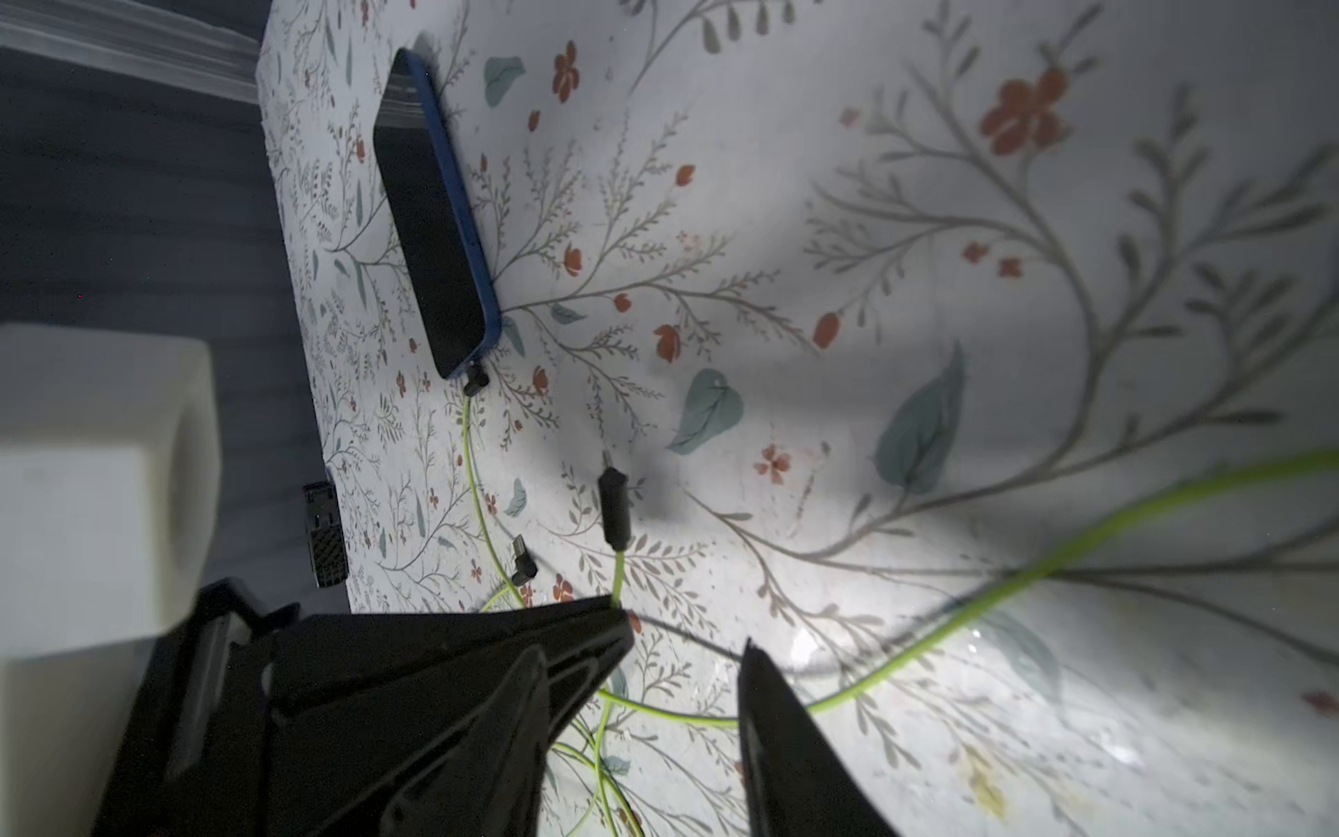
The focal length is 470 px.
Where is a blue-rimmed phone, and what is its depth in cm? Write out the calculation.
Pixel: (415, 161)
Edges: (390, 71), (475, 364)
Span in the image = sqrt((475 - 390)**2 + (364 - 71)**2) = 305 px
Real span ~ 14.9 cm
Depth = focal length * real span / span in the image = 470 * 14.9 / 305 = 23.0 cm
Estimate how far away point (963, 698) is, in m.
0.107
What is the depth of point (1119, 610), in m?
0.086
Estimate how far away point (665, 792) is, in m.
0.187
